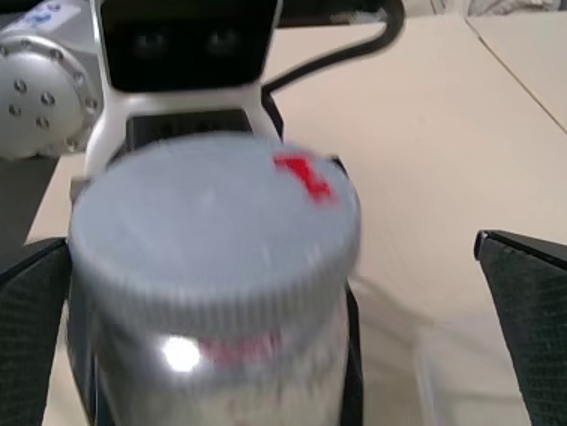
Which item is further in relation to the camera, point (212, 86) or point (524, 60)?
point (524, 60)

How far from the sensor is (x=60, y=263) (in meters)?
0.091

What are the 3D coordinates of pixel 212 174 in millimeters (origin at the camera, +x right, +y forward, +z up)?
(-12, 102, 7)

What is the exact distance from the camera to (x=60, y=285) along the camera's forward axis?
0.294 ft

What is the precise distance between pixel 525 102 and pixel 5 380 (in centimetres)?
54.5

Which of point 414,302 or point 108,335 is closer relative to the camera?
point 108,335

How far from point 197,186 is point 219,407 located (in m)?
0.035

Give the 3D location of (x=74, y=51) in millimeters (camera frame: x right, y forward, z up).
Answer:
(-83, 229, 64)

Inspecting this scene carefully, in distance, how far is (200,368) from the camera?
8.5 centimetres

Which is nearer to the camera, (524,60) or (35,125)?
(35,125)

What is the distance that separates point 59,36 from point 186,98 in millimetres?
99

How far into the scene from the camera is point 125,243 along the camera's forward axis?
8.8 cm

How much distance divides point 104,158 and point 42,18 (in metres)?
0.098

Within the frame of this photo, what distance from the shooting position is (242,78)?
6.26 inches

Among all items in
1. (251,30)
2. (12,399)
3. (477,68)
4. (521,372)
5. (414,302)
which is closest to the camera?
(12,399)

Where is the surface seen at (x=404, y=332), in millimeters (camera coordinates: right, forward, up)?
(64, 330, -64)

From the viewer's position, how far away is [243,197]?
95mm

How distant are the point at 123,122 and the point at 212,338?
3.98 inches

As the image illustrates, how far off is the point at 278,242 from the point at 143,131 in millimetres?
88

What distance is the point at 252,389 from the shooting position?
0.289ft

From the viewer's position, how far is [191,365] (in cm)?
8.5

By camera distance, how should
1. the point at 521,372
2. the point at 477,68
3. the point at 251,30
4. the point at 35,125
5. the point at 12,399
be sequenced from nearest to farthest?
1. the point at 12,399
2. the point at 521,372
3. the point at 251,30
4. the point at 35,125
5. the point at 477,68

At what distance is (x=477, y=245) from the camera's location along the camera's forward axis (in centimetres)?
10.6
